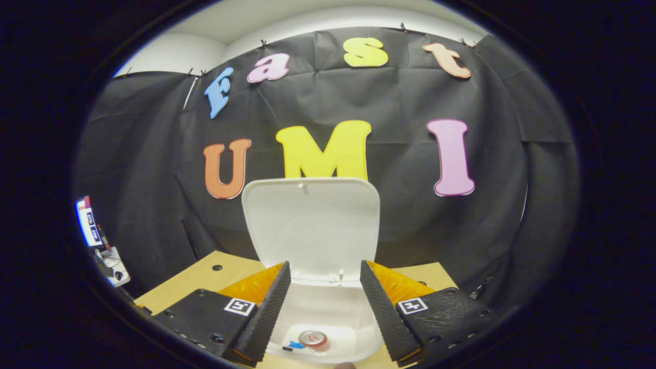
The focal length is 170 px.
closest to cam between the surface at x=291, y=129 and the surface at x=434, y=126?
In the depth comparison of the surface at x=291, y=129 and the surface at x=434, y=126, the closer one is the surface at x=434, y=126.
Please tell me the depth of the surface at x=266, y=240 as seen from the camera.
Looking through the camera, the surface at x=266, y=240 is about 23.5 centimetres away.
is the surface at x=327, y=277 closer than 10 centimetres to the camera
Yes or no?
No.
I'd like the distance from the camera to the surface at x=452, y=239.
The camera depth at the surface at x=452, y=239 is 48.8 centimetres.
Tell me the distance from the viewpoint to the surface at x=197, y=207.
The surface at x=197, y=207 has a depth from the camera of 71.3 centimetres.
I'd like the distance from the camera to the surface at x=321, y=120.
The z-distance from the camera to the surface at x=321, y=120 is 56.2 centimetres.
